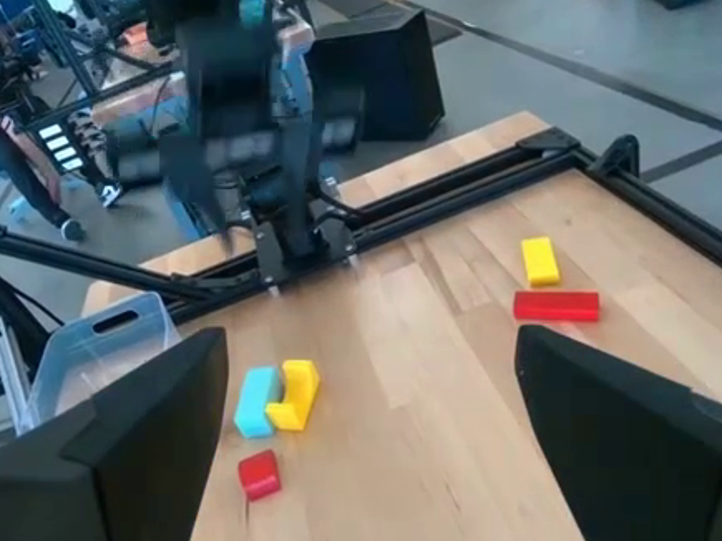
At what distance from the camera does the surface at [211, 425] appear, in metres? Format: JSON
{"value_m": 0.094}
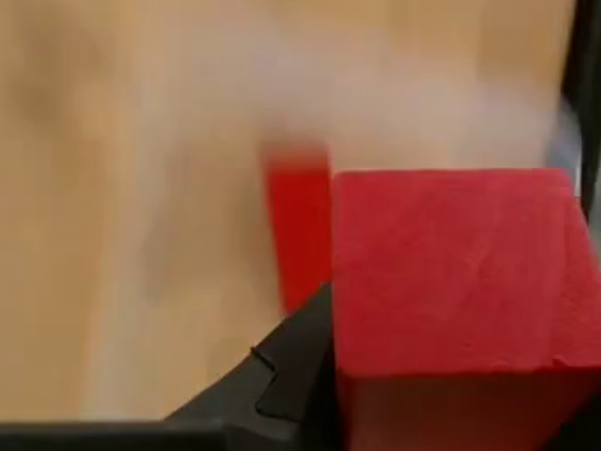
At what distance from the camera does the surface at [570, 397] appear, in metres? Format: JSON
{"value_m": 0.061}
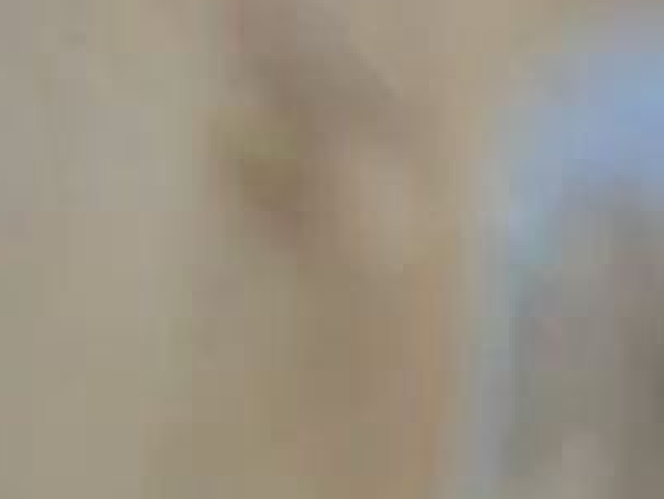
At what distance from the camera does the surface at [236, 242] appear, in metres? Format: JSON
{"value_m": 0.230}
